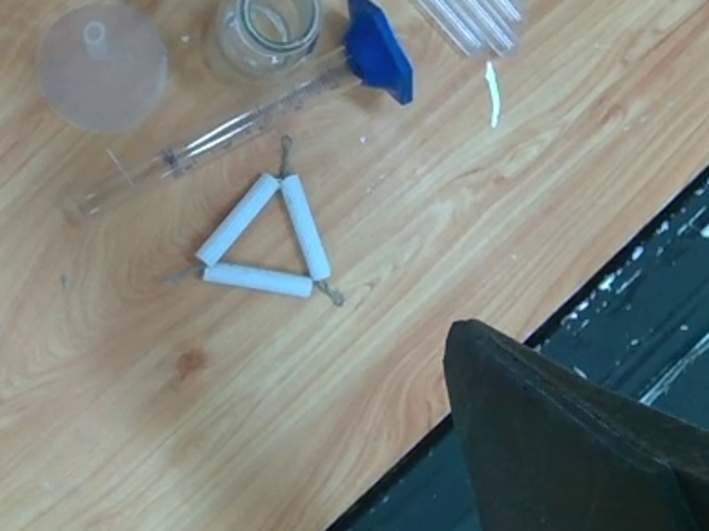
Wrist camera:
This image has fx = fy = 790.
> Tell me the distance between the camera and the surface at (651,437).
9.5 centimetres
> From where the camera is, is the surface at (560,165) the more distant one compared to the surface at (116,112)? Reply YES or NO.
YES
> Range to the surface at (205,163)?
38.3 centimetres
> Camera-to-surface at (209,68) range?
38.1 centimetres
